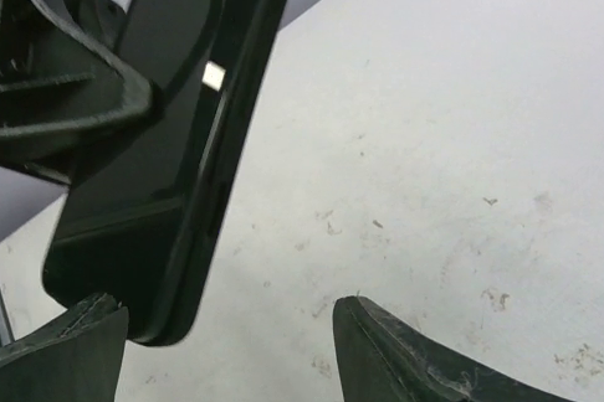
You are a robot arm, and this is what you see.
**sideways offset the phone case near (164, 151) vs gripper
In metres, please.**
left 0.023 metres

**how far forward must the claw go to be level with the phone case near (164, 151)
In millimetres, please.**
roughly 66 millimetres

